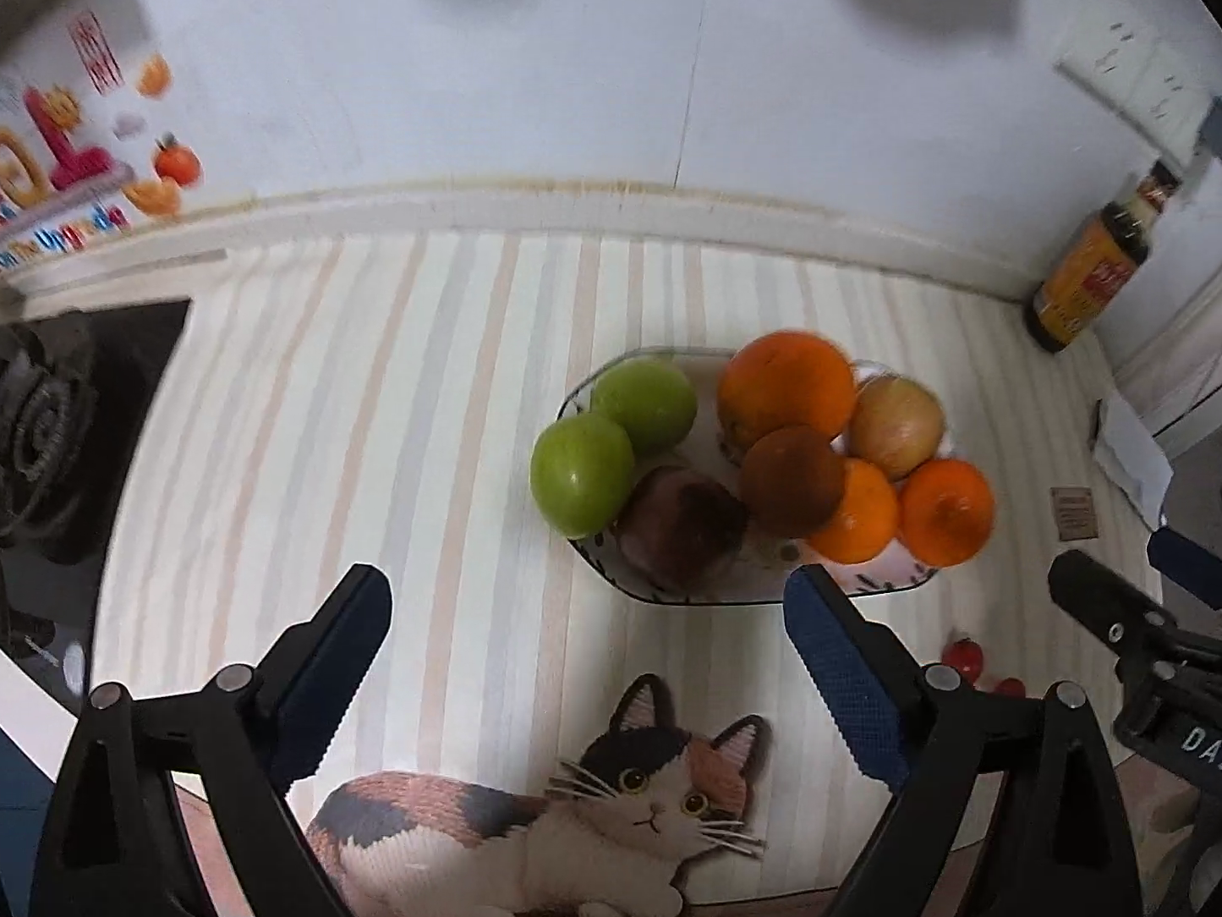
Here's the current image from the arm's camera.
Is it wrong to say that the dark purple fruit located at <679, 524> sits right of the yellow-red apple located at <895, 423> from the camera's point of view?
yes
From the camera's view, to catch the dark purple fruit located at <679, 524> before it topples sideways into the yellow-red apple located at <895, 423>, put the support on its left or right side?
right
